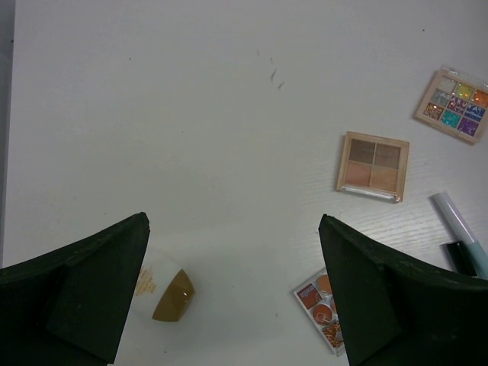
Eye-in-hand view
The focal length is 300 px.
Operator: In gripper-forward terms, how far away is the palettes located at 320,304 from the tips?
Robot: 0.6 inches
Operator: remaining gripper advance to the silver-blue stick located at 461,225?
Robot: 2.9 inches
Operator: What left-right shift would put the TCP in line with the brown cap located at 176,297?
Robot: Left by 2.5 inches
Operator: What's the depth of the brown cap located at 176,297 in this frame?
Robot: 11.6 inches
